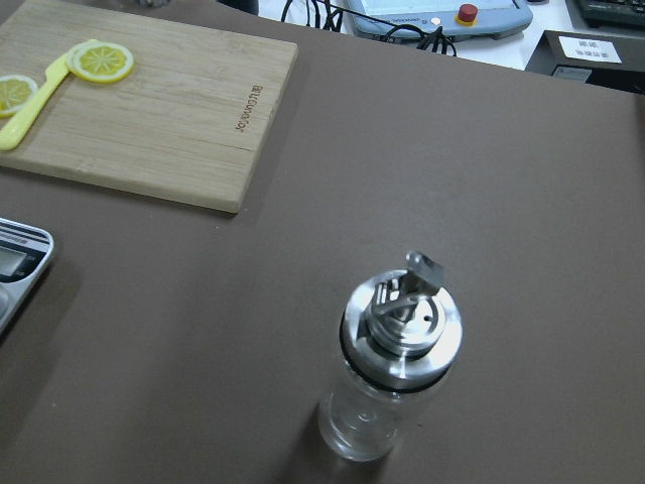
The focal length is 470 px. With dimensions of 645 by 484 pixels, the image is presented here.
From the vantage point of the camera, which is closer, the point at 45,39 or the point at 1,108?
the point at 1,108

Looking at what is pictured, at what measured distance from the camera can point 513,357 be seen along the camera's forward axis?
36.7cm

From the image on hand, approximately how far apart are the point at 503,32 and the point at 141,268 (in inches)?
26.50

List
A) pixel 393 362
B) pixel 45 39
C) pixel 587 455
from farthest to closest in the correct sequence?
1. pixel 45 39
2. pixel 587 455
3. pixel 393 362

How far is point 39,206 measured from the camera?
16.18 inches

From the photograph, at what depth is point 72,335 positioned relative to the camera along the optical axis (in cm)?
35.1

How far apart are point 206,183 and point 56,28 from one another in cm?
29.1

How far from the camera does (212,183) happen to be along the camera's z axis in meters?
0.42

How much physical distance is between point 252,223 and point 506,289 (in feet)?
0.75

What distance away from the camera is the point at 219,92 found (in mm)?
484

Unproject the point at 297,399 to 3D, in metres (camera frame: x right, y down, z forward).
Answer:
(-0.019, 0.115, 0.337)

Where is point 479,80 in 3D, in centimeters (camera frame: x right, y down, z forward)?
(18.3, -18.9, 54.8)

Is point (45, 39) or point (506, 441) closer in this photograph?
point (506, 441)

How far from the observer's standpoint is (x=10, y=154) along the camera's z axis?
1.379 feet

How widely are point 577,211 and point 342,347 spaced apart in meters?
0.35

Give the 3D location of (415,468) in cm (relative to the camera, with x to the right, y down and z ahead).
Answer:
(6.3, 15.6, 31.8)

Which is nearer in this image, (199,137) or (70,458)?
(70,458)

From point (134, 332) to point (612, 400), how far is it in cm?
36.8

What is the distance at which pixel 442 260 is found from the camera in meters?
0.41

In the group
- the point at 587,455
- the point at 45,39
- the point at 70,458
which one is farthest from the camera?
the point at 45,39

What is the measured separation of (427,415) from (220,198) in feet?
0.81

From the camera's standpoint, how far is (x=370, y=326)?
19.1cm

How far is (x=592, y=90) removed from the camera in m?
0.55
